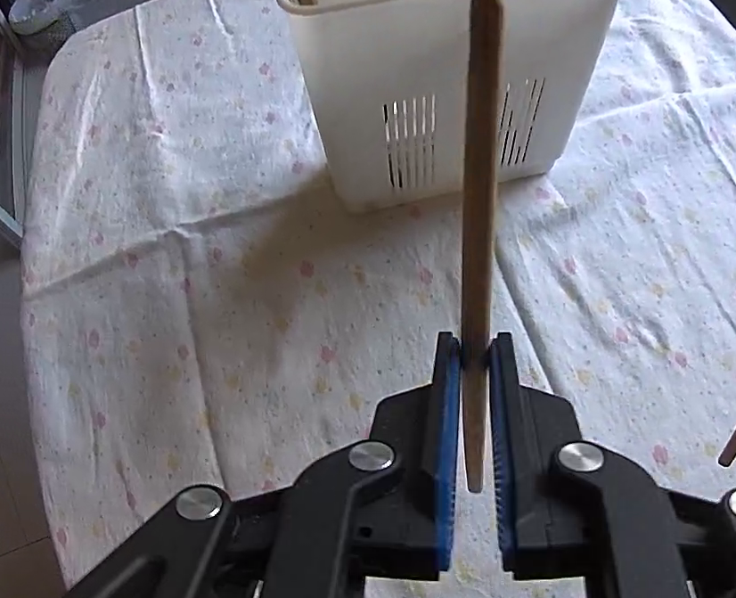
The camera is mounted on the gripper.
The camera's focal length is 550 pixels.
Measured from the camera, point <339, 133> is 9.6 inches away.
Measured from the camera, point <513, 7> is 7.2 inches away.
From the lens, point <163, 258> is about 12.6 inches away.
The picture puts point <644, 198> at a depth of 12.0 inches.
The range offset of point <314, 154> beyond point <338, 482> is 10.1 inches.
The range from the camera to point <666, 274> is 11.2 inches.
